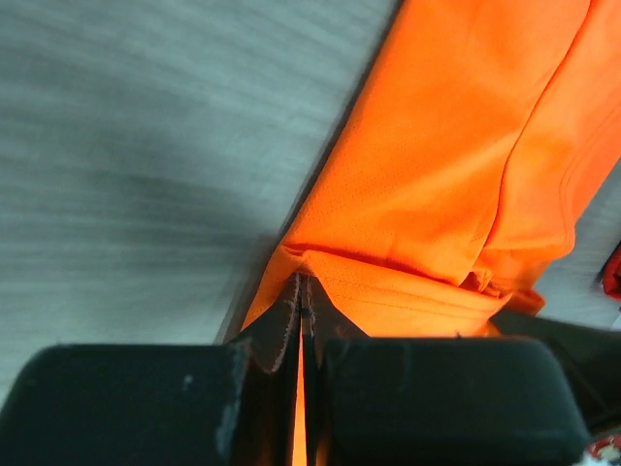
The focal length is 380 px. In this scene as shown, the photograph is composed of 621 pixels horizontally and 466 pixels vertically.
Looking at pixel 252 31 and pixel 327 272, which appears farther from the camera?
pixel 327 272

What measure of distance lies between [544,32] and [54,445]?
209 millimetres

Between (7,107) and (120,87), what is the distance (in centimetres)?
2.4

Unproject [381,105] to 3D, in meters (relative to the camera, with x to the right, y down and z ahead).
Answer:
(0.025, -0.046, 0.135)

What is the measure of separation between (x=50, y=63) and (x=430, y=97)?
12.2cm

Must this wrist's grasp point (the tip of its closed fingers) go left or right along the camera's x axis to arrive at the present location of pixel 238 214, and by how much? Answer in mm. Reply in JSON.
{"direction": "left", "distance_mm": 21}

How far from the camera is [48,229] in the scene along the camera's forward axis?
0.325ft

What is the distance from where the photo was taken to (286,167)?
13.0 centimetres

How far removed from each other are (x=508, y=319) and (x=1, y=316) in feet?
0.901

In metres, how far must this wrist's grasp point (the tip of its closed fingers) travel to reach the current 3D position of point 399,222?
0.050

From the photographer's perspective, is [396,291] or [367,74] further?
[396,291]

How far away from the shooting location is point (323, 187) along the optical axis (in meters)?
0.138

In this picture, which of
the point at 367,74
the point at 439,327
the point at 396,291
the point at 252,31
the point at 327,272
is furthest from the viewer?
the point at 439,327

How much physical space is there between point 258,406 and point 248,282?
10.1 centimetres

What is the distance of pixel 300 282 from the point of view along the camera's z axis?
13.2 cm

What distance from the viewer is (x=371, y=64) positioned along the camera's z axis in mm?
130

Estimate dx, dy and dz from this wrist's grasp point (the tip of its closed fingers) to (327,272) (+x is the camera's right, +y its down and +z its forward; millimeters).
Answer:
(10, -3, 5)

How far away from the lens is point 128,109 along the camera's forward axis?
0.317 ft

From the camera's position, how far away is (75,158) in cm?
9.5

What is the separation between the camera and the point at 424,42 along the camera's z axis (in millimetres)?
133

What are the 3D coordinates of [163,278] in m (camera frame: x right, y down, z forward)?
(-0.048, 0.014, 0.123)

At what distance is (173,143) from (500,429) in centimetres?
10.2

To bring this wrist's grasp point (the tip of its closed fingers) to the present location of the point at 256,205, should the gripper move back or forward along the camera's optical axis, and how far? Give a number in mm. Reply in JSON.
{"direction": "back", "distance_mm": 19}

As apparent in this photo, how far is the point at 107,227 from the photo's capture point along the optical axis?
0.107 meters

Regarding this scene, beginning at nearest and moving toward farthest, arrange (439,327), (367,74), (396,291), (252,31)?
(252,31)
(367,74)
(396,291)
(439,327)

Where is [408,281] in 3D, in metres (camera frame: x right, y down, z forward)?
(0.046, 0.022, 0.181)

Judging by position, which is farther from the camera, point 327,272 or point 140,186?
point 327,272
